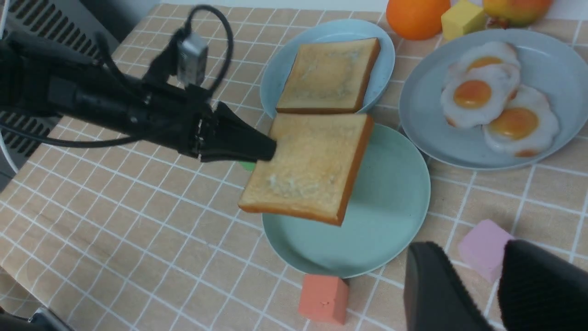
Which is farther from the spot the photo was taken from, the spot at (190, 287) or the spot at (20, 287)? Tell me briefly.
The spot at (20, 287) is the more distant one.
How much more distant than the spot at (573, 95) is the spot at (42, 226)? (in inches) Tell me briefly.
Looks like 8.6 inches.
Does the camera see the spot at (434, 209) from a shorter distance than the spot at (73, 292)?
Yep
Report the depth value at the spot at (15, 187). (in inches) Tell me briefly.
Around 28.2 inches.
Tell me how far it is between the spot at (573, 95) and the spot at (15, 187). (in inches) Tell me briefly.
Around 32.5 inches, point to point.
